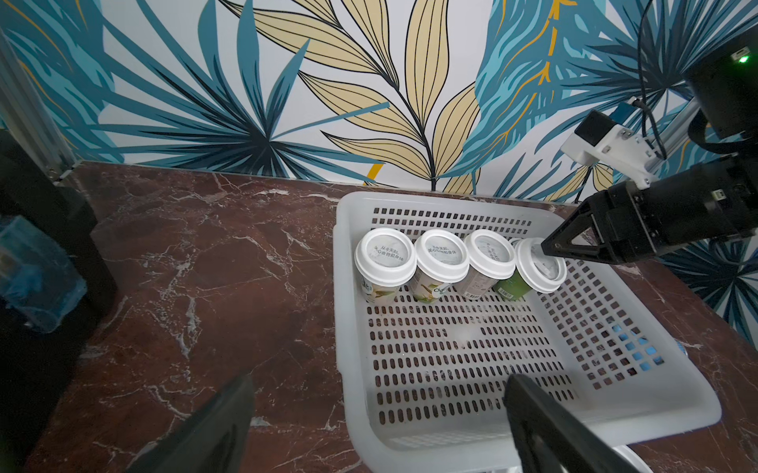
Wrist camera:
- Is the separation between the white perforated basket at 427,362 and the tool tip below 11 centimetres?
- no
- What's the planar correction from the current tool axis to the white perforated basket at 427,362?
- 5.8 centimetres to the right / 17.5 centimetres down
